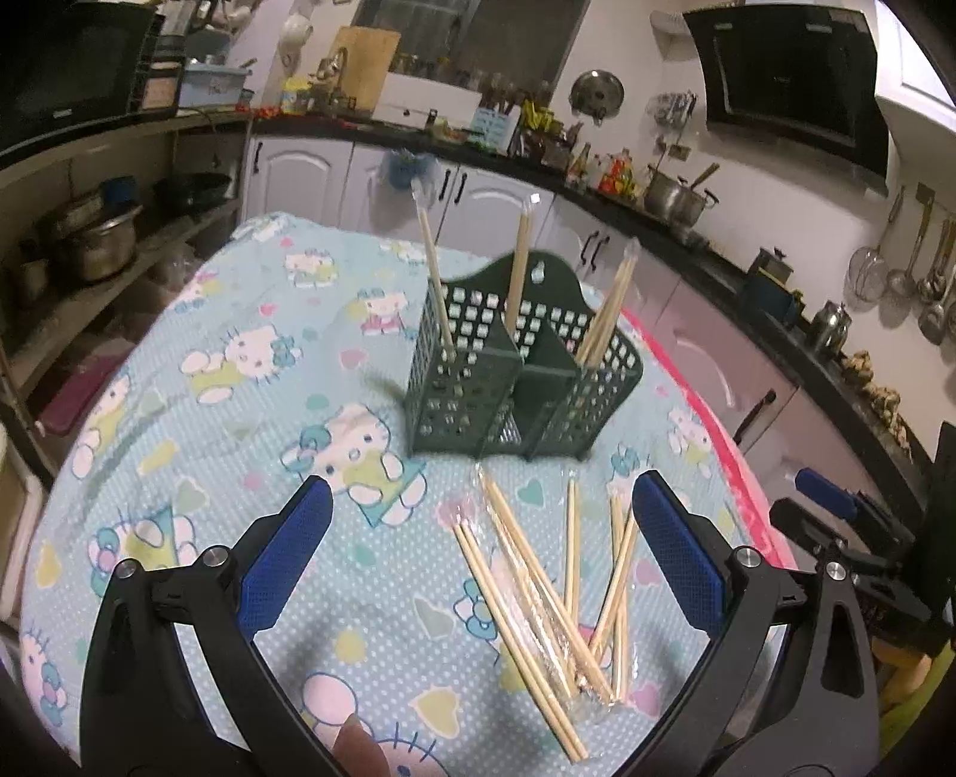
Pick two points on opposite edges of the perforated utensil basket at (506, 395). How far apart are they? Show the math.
Actual size ≈ 14.9 cm
Opposite edges: (523, 455), (525, 284)
Size in the image = sqrt((525 - 523)^2 + (455 - 284)^2) = 171 px
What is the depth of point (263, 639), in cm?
14.2
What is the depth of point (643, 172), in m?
1.568
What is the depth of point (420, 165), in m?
1.149
